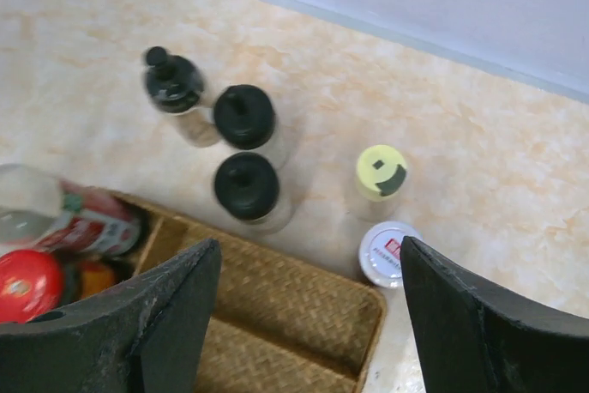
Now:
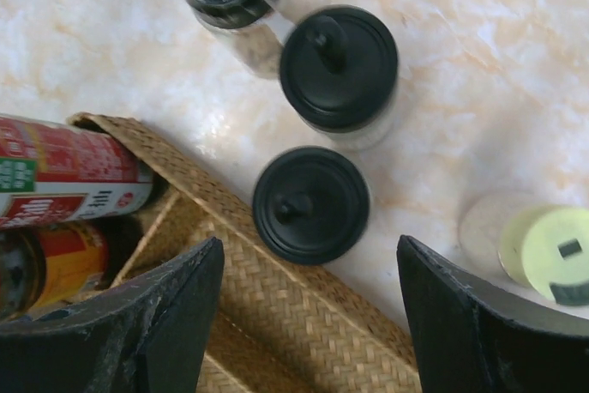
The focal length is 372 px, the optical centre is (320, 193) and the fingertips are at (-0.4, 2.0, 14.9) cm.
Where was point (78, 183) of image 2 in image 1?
[101, 214]
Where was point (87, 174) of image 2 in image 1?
[104, 209]
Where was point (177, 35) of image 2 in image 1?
[139, 136]
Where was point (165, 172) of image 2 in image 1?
[151, 207]
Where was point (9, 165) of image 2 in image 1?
[70, 197]
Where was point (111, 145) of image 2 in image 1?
[113, 198]
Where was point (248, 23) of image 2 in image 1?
[188, 108]
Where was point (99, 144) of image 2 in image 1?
[107, 196]
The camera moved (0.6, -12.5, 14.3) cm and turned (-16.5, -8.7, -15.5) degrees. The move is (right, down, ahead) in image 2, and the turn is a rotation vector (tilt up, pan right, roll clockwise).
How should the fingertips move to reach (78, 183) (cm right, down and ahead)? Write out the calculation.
Same point in image 1: (101, 214)
Lens distortion: small
Without the rotation = (101, 214) rotated by (16.5, 8.7, 15.5) degrees = (179, 58)
Shift in y = 58 - 183 = -125 px
Pixels from centre = 58 - 193 = -135 px
Depth = (focal length · move down - pixels from centre · move ahead) / shift = (372 · (-12.5) - (-135) · 14.3) / (-125) = (-4650 - (-1930.5)) / (-125) = -2719.5 / (-125) = 21.8 cm
Right of the camera = (x - centre x) · depth / focal length = (78 - 320) · 21.8 / 372 = -14.2 cm
Down from the camera = (y - centre y) · depth / focal length = (183 - 193) · 21.8 / 372 = -0.6 cm
From the fingertips = (right, down, depth) - fingertips = (-14.2, -0.6, 21.8) - (-0.4, 2.0, 14.9) = (-13.8, -2.6, 6.9) cm
Between the fingers? no
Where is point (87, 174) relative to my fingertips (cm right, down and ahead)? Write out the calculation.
Same point in image 1: (104, 209)
Lens distortion: small
Without the rotation = (104, 209) rotated by (16.5, 8.7, 15.5) degrees = (183, 53)
Shift in y = 53 - 174 = -121 px
Pixels from centre = 53 - 193 = -140 px
Depth = (focal length · move down - pixels from centre · move ahead) / shift = (372 · (-12.5) - (-140) · 14.3) / (-121) = (-4650 - (-2002)) / (-121) = -2648 / (-121) = 21.9 cm
Right of the camera ≈ -13.9 cm
Down from the camera ≈ -1.1 cm
From the fingertips = (right, down, depth) - fingertips = (-13.9, -1.1, 21.9) - (-0.4, 2.0, 14.9) = (-13.5, -3.1, 7.0) cm
Between the fingers? no
